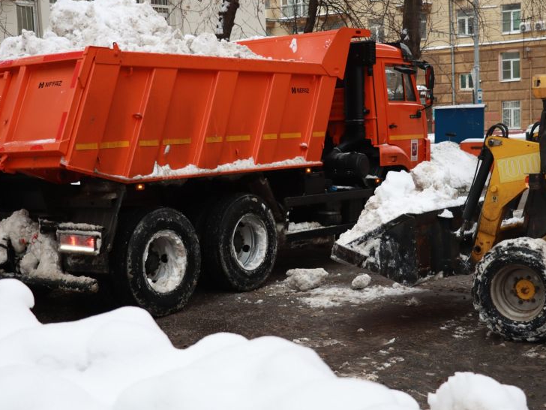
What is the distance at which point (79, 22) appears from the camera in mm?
8303

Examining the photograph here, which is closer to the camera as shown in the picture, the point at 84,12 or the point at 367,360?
the point at 367,360

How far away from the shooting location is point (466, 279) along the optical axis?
9.10 meters

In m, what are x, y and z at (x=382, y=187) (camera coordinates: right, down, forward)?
(1.05, -0.17, 7.90)

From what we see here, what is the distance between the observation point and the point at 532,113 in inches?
1726

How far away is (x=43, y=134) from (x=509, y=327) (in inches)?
166

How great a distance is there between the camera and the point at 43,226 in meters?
7.70

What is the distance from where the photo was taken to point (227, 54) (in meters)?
8.77

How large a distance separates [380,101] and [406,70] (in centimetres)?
76

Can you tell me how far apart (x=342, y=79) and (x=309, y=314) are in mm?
3879

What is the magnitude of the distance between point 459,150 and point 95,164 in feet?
28.2

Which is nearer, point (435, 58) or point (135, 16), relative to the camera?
point (135, 16)

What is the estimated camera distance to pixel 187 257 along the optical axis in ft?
26.8

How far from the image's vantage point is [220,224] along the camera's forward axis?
867 cm

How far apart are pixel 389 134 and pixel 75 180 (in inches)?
195

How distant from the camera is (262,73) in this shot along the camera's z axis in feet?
29.3

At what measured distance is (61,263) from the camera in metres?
7.59

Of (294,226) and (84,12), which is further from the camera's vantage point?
(294,226)

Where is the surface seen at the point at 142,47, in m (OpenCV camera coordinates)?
(-1.26, -1.52, 7.91)

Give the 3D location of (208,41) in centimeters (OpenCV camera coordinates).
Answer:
(-68, -170, 853)

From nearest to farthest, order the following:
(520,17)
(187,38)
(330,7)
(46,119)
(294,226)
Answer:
(46,119) < (187,38) < (294,226) < (330,7) < (520,17)

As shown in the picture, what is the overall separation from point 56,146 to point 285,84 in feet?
10.4

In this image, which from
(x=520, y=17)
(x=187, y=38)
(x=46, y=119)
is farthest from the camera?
(x=520, y=17)
